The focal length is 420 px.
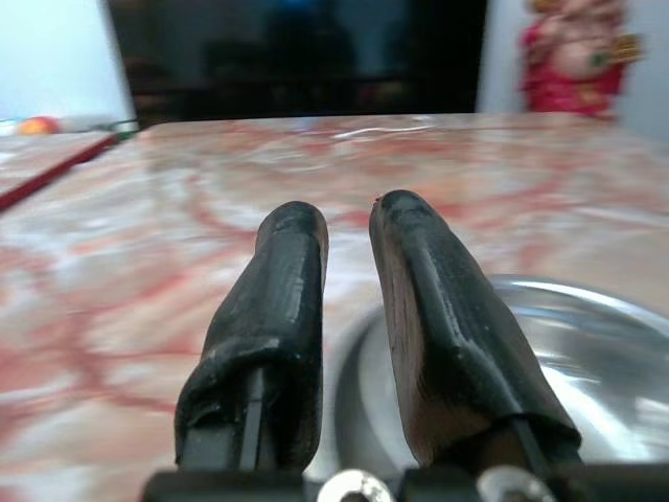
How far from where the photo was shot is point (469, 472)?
71mm

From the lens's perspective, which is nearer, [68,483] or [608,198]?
[68,483]

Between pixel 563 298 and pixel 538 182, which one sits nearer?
pixel 563 298

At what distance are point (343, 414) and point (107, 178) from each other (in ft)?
1.684

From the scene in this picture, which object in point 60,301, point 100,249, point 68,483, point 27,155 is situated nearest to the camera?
point 68,483

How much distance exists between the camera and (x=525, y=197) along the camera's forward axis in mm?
445

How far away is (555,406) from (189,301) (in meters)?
0.268

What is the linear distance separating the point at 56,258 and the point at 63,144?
1.855 feet

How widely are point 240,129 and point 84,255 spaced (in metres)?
0.515

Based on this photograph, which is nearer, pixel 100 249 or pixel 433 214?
pixel 433 214

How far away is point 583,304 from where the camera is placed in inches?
7.92

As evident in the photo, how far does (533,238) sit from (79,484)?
1.144 ft

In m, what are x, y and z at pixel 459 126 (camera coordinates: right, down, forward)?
(0.251, -0.234, 0.830)

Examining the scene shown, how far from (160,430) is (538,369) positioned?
18.6 centimetres

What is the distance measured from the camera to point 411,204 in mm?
92

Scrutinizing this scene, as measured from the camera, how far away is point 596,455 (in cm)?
17.2

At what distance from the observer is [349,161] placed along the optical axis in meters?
0.571

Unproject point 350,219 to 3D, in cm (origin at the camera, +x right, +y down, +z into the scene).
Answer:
(1.8, -2.5, 40.5)

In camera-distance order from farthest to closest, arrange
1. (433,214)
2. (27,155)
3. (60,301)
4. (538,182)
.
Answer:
(27,155)
(538,182)
(60,301)
(433,214)

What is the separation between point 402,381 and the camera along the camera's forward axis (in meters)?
0.080

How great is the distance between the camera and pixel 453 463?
0.074m

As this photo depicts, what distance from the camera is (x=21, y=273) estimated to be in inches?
13.56

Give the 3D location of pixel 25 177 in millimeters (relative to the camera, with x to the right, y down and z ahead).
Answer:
(-446, -99, 621)
